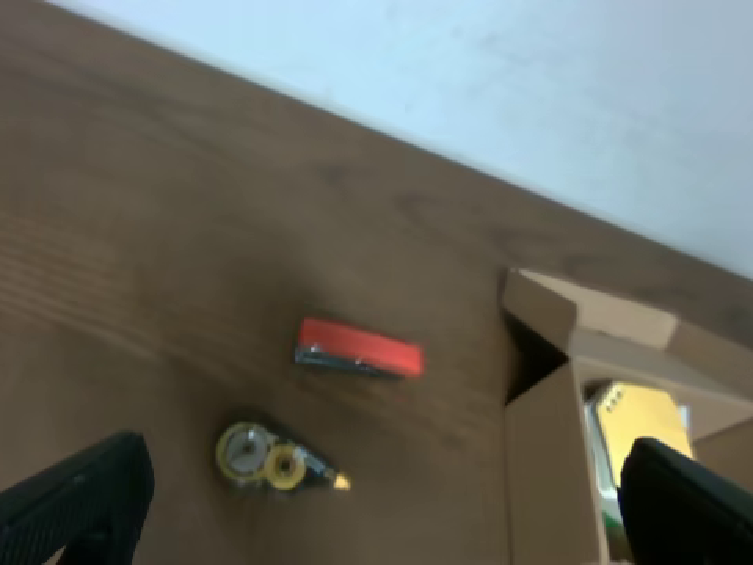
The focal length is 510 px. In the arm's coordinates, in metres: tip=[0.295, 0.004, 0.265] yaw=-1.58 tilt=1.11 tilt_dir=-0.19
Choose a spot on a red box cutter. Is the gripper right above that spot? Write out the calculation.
Red box cutter: pixel (336, 346)
Where the gripper would land: below the image
Error right in the image ≈ 0.049 m
Error up in the image ≈ 0.159 m
Image right, in the arm's axes = (cos(yaw), sin(yaw)) = (cos(-1.58), sin(-1.58)) = (-0.009, -1.000)
Image up, in the arm's axes = (-sin(yaw), cos(yaw)) = (1.000, -0.009)
Move = error right · image right + error up · image up = 0.049 · (-0.009, -1.000) + 0.159 · (1.000, -0.009) = (0.159, -0.050) m
Goal = tip + move = (0.295, 0.004) + (0.159, -0.050) = (0.454, -0.046) m
Distance to move = √(0.159² + (-0.050)²) = 0.167 m
Lined up (within 0.02 m)? 0.167 ≥ 0.02, so no
